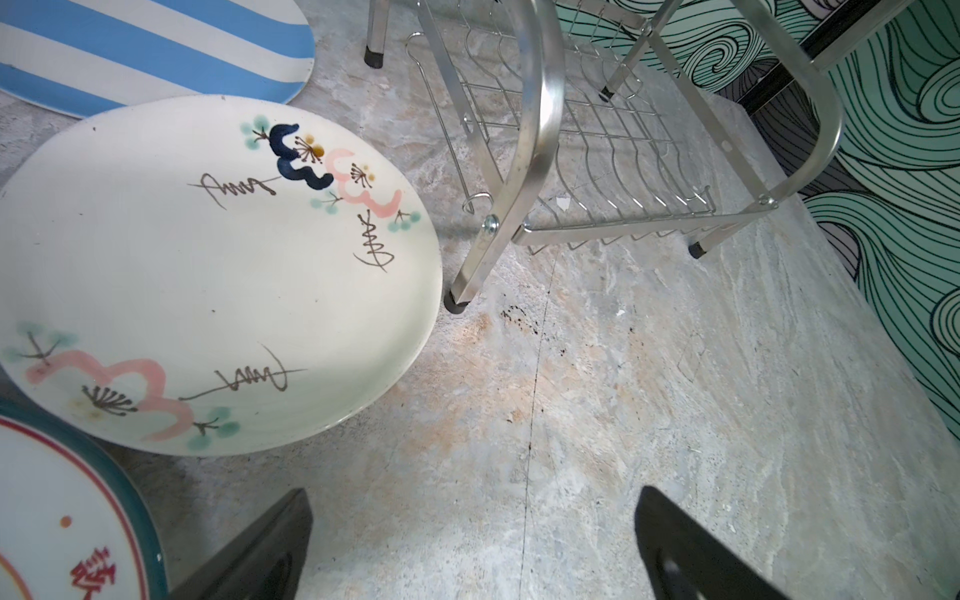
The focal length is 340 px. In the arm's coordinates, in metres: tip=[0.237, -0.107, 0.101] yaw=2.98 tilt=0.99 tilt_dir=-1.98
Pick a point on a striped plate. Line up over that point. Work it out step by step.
Striped plate: at (91, 57)
Going straight down, the gripper lands at: (403, 500)
Offset right in the picture ≈ -0.208 m
Offset up in the picture ≈ 0.219 m
Picture right, in the arm's axes = (cos(yaw), sin(yaw)) = (cos(2.98), sin(2.98)) = (-0.987, 0.161)
Picture up, in the arm's axes = (-sin(yaw), cos(yaw)) = (-0.161, -0.987)
Move = offset right * picture right + offset up * picture up = -0.208 * (-0.987, 0.161) + 0.219 * (-0.161, -0.987) = (0.170, -0.250) m
Goal = tip + move = (0.237, -0.107) + (0.170, -0.250) = (0.407, -0.357) m
Length of the move = sqrt(0.170^2 + (-0.250)^2) = 0.302 m
Already lined up (within 0.02 m)? 0.302 >= 0.02, so no
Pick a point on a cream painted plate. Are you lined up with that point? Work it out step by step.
Cream painted plate: at (221, 251)
Going straight down, the gripper lands at: (403, 500)
Offset right in the picture ≈ -0.112 m
Offset up in the picture ≈ 0.113 m
Picture right, in the arm's axes = (cos(yaw), sin(yaw)) = (cos(2.98), sin(2.98)) = (-0.987, 0.161)
Picture up, in the arm's axes = (-sin(yaw), cos(yaw)) = (-0.161, -0.987)
Move = offset right * picture right + offset up * picture up = -0.112 * (-0.987, 0.161) + 0.113 * (-0.161, -0.987) = (0.092, -0.130) m
Goal = tip + move = (0.237, -0.107) + (0.092, -0.130) = (0.329, -0.237) m
Length of the move = sqrt(0.092^2 + (-0.130)^2) = 0.159 m
Lined up (within 0.02 m)? 0.159 >= 0.02, so no
